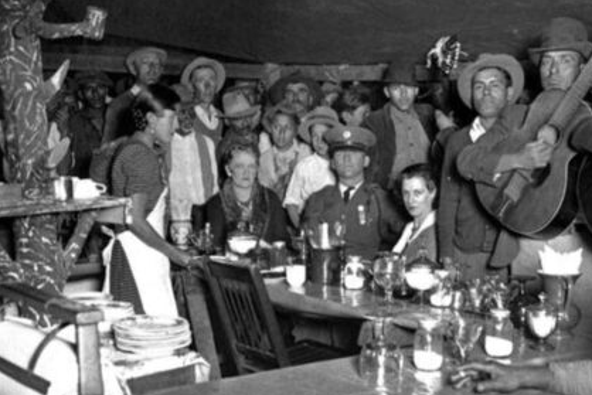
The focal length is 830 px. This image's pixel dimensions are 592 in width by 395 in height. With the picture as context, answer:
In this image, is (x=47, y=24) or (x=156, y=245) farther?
(x=156, y=245)

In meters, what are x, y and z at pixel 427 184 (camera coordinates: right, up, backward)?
(0.76, 0.07, -4.85)

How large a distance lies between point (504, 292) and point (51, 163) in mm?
2225

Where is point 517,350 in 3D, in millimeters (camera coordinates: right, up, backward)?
(802, -553, -2985)

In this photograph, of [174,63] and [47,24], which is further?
[174,63]

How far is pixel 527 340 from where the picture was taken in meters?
3.12

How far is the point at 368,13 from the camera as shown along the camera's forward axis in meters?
7.02

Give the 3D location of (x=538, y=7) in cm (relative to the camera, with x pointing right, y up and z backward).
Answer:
(169, 132, -581)

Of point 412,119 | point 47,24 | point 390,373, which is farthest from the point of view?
point 412,119

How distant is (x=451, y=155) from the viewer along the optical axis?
498cm

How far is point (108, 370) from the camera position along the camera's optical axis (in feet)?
6.25

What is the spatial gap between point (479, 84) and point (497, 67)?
0.16 meters

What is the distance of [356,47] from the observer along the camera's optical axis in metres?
7.88

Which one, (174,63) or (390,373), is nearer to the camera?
(390,373)

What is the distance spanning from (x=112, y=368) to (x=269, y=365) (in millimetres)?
1978

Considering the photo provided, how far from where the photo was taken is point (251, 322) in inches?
154

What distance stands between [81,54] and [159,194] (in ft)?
12.9

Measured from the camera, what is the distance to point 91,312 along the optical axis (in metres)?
1.77

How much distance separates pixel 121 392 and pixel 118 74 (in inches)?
298

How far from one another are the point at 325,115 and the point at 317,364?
396cm

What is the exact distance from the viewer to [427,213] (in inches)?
191

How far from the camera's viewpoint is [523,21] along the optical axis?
6.14 metres

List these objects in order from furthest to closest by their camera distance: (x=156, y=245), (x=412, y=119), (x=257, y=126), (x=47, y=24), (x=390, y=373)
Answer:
(x=257, y=126) → (x=412, y=119) → (x=156, y=245) → (x=47, y=24) → (x=390, y=373)
